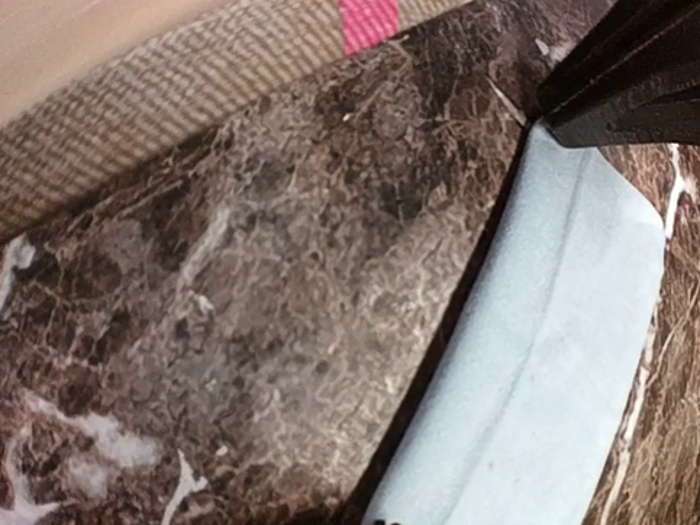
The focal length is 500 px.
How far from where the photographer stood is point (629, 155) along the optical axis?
0.149 meters

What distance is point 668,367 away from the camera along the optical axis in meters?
0.145

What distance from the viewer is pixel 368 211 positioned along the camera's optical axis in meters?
0.107

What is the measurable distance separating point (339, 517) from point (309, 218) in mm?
63

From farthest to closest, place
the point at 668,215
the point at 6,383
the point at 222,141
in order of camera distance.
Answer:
the point at 668,215 > the point at 222,141 > the point at 6,383

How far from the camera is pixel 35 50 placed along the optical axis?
7.5 cm

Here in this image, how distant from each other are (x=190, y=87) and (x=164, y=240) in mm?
50

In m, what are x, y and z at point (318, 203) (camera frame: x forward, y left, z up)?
(0.103, 0.007, 0.012)

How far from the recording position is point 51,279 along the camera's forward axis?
80 mm

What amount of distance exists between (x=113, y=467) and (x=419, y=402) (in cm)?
6.5

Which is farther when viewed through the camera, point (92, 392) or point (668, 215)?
point (668, 215)

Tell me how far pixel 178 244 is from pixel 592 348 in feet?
0.365

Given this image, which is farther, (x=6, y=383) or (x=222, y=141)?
(x=222, y=141)

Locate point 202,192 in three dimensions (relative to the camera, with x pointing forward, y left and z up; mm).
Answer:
(93, 29, 14)

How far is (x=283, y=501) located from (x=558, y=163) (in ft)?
0.369

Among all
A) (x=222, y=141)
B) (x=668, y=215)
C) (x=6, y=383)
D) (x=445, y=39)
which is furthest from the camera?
(x=668, y=215)

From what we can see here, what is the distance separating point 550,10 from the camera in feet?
0.471

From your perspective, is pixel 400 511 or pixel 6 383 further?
pixel 400 511

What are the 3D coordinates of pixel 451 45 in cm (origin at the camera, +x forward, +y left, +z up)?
(12.3, -2.7, 5.8)

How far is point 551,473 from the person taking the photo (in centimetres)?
11.7

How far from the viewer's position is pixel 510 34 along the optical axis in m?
0.134

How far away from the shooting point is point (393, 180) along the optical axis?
110mm
